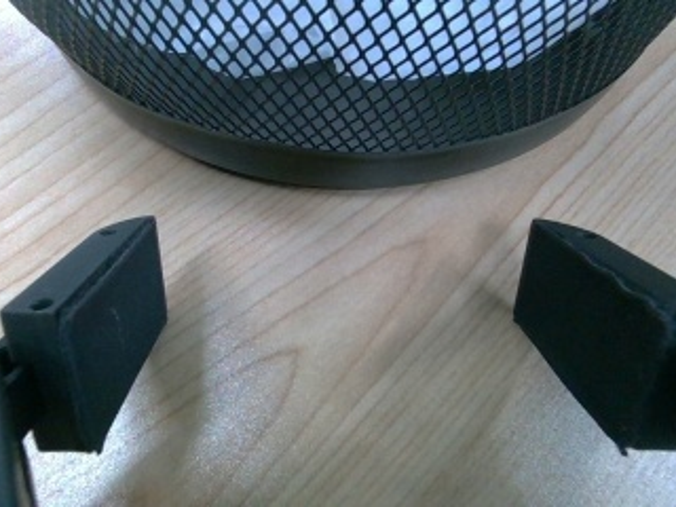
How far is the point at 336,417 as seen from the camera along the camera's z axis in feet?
0.422

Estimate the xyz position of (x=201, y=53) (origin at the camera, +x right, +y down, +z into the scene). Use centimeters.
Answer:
(-3.4, -5.0, 11.3)

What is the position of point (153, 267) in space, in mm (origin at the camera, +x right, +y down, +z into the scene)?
(-41, 3, 99)

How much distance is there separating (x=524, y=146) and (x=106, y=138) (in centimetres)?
14.4

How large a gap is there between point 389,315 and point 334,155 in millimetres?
51

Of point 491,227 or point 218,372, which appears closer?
point 218,372

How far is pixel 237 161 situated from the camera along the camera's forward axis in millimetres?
144

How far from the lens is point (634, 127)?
17.3cm

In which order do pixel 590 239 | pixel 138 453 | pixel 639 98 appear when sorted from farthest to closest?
1. pixel 639 98
2. pixel 138 453
3. pixel 590 239

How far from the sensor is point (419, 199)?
158 millimetres

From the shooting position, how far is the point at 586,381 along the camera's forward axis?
0.091 metres

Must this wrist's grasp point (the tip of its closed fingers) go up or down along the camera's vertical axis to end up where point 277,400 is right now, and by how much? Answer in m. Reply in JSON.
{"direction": "down", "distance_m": 0.040}

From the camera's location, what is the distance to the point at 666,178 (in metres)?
0.165

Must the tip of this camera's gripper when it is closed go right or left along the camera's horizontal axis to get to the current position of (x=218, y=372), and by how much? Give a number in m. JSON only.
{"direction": "left", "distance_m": 0.038}

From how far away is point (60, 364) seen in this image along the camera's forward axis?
6.8cm

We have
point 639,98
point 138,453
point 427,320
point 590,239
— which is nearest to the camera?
point 590,239

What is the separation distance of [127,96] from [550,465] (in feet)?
0.529

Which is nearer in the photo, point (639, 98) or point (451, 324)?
point (451, 324)

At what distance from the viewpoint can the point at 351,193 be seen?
6.20 inches

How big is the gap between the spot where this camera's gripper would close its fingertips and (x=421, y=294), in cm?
4.1

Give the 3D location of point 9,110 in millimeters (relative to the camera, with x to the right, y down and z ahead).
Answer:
(-122, -53, 163)

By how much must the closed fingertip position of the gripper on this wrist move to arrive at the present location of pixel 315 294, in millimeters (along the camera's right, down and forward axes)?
(-11, 11, 31)

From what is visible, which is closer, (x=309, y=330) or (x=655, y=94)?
(x=309, y=330)

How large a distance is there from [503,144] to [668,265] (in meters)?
0.068

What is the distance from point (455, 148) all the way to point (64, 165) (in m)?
0.131

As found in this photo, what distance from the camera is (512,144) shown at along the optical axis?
0.470ft

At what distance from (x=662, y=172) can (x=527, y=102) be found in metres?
0.073
